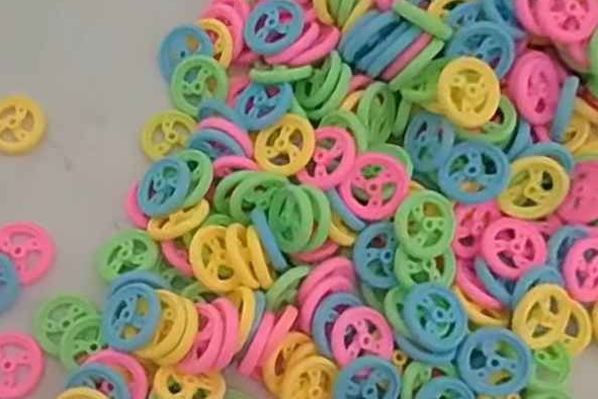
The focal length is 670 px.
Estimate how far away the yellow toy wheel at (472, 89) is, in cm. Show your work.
Edges: (468, 56), (468, 130)
True size ≈ 3.2 cm
Size in pixels = 130 − 56 = 74 px
Depth = focal length × true size / size in pixels = 670 × 3.2 / 74 = 29.0 cm
